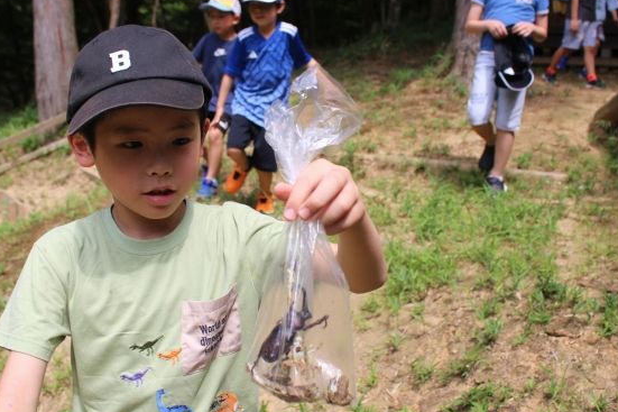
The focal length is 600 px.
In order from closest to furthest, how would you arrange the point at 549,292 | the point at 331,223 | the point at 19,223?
the point at 331,223, the point at 549,292, the point at 19,223

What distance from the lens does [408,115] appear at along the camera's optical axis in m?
6.67

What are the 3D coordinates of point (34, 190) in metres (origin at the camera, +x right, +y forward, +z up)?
(-3.24, 7.12, 0.19)

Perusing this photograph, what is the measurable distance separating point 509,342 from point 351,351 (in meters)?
1.84

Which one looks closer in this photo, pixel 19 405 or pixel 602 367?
pixel 19 405

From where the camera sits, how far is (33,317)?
4.42ft

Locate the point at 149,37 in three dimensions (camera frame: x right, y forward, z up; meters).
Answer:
(-0.37, 1.40, 0.39)

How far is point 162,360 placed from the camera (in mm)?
1448

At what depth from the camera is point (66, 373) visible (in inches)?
152

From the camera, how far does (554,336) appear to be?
9.56ft

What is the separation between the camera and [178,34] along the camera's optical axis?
63.4 feet

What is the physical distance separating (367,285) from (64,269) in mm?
728

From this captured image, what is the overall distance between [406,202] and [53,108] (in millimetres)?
6196

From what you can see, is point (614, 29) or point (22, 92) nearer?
point (614, 29)

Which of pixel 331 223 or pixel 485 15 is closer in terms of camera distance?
pixel 331 223

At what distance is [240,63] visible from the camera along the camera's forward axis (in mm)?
4713

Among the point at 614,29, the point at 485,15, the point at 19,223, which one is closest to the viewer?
the point at 485,15

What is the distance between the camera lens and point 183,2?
18803 mm

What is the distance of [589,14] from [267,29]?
16.9 feet

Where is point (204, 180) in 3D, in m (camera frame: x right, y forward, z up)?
(-0.91, 5.29, 0.23)

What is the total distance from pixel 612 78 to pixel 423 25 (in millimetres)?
6960

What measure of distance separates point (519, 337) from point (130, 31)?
93.6 inches

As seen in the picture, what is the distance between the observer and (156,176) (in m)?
1.39
